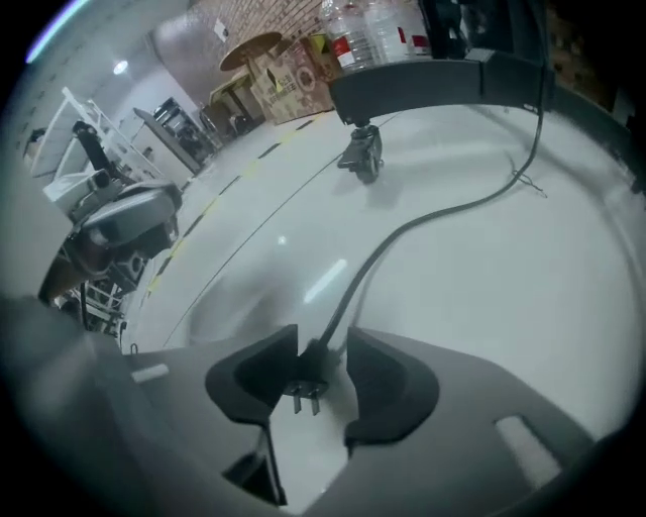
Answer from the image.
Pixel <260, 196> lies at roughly 28 cm from the camera.
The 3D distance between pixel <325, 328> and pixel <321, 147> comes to 34 cm.
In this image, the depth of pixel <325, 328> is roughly 12 cm.
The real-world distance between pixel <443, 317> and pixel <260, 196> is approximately 32 cm.
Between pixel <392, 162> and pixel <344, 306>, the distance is 20 cm.
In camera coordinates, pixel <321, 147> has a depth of 29 cm.
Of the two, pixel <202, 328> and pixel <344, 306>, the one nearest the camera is pixel <344, 306>.
